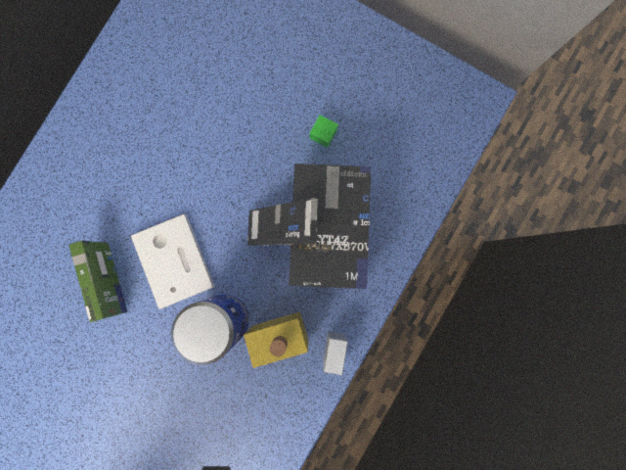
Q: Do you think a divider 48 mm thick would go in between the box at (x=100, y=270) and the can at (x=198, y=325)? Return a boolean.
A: true
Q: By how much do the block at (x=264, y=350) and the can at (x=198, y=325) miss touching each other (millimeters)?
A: 5
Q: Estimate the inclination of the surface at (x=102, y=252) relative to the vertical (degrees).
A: 0
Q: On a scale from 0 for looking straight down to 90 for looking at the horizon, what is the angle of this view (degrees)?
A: 3
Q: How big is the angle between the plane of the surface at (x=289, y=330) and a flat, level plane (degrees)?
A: 0
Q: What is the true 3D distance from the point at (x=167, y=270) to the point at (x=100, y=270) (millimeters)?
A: 79
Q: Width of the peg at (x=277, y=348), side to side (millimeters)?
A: 18
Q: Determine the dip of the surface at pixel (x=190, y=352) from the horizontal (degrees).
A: 1
